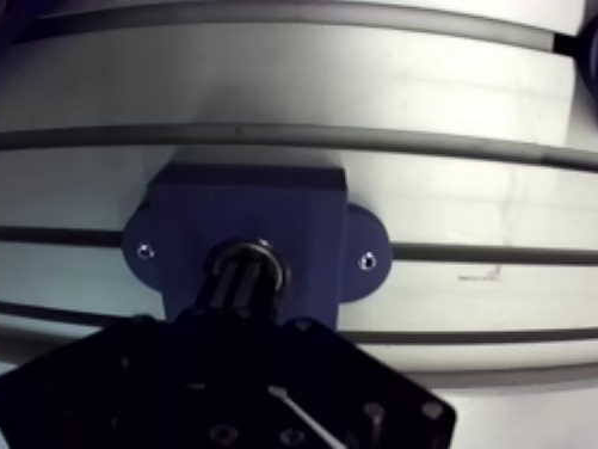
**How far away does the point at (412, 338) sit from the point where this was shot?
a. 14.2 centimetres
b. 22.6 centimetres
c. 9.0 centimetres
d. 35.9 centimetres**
b

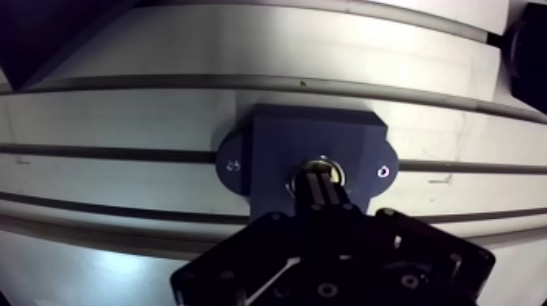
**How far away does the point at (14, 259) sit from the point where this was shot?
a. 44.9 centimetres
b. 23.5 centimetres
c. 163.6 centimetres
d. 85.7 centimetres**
b

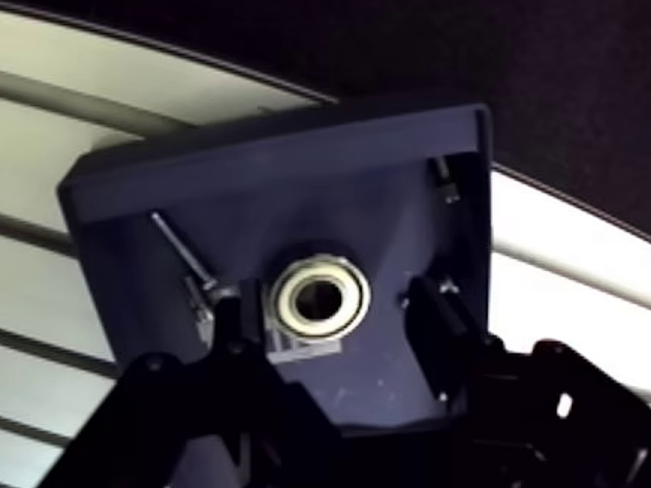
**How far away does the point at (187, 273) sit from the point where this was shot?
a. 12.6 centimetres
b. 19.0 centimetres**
b

